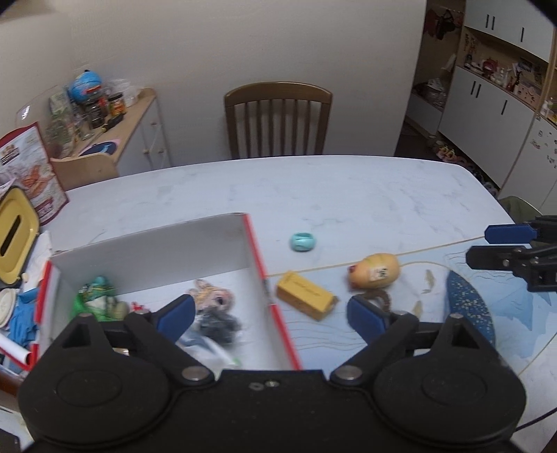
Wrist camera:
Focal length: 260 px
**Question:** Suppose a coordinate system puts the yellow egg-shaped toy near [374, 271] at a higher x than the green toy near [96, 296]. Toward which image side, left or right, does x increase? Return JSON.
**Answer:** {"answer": "right"}

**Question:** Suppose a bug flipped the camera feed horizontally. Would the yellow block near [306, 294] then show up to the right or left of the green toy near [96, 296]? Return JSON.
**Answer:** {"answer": "left"}

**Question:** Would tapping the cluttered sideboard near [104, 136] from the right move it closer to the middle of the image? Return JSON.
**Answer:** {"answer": "no"}

